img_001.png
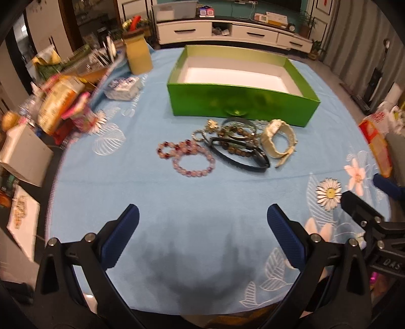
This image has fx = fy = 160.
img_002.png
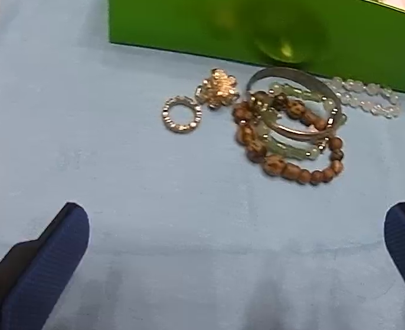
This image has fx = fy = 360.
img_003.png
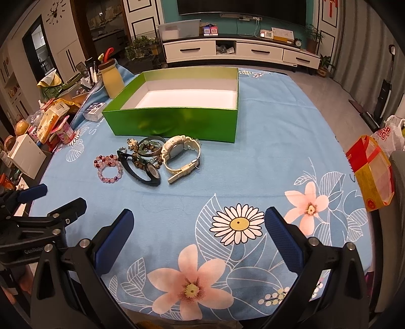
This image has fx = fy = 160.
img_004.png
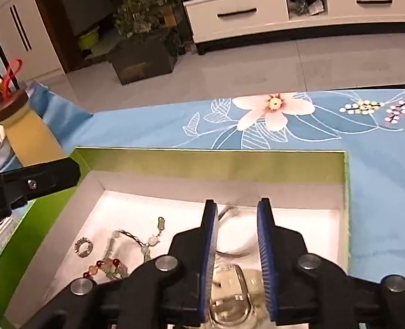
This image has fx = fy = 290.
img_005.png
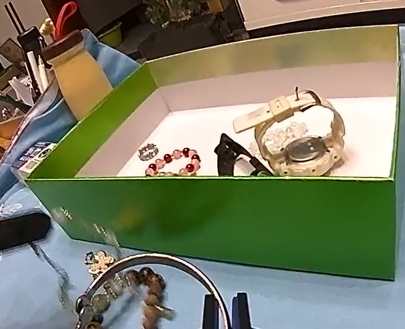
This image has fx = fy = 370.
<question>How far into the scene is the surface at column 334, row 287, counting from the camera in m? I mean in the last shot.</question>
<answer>0.189</answer>
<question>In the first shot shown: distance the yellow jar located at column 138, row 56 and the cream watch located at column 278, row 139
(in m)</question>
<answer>0.412</answer>
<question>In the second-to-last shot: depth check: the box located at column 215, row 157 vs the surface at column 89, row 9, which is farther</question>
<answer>surface at column 89, row 9</answer>
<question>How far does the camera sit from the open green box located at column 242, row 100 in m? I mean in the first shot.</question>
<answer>0.241</answer>
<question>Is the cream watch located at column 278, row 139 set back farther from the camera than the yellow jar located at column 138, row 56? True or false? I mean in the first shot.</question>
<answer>false</answer>
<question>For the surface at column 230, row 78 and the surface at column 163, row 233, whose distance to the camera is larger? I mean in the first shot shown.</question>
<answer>surface at column 230, row 78</answer>
